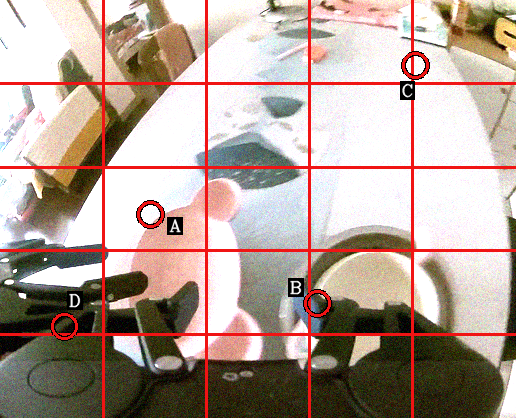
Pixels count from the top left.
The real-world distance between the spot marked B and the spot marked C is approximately 28 inches.
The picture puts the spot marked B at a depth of 4 inches.
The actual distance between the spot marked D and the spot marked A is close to 15 inches.
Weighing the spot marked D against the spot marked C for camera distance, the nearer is the spot marked D.
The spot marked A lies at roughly 17 inches from the camera.
